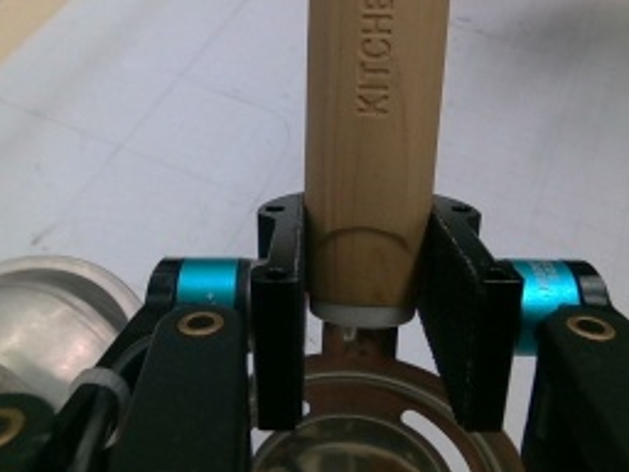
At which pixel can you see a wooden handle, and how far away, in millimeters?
(379, 104), 79 millimeters

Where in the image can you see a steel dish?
(1, 350)

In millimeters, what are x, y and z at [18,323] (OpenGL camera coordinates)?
(-153, -45, -276)

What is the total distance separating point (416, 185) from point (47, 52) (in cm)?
39.2

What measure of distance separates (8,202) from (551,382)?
0.333 metres

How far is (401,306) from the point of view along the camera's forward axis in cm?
8.6

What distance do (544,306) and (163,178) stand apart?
0.286m

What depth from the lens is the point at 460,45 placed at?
0.386 metres

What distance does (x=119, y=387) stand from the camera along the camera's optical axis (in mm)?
66

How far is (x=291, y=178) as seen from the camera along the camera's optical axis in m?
0.326

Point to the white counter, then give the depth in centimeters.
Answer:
(97,77), 37.3 centimeters

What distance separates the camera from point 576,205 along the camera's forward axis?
1.033 feet

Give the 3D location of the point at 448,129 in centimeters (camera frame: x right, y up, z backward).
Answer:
(8.7, 7.0, -34.5)

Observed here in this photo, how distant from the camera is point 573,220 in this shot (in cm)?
31.0

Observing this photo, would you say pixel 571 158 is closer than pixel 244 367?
No

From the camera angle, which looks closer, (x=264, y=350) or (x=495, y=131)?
(x=264, y=350)

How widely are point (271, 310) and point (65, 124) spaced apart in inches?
13.05

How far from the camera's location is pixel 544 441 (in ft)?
0.231

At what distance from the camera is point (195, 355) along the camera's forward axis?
6.4 cm
